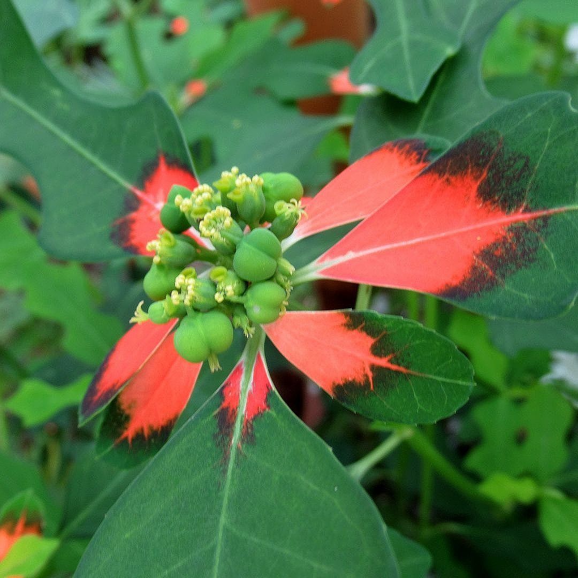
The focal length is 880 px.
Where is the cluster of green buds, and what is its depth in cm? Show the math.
Pixel: (225, 265)
Edge pixels: (178, 350), (266, 173)
Size in the image = sqrt((266 - 178)**2 + (350 - 173)**2) = 198 px
Physical size ~ 1.8 cm
Distance = focal length * physical size / size in the image = 880 * 1.8 / 198 = 8.0 cm
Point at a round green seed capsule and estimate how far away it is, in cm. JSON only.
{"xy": [203, 336], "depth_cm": 7.8}
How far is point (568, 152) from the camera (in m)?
0.073
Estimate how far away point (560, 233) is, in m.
0.072
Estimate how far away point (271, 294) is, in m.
0.078
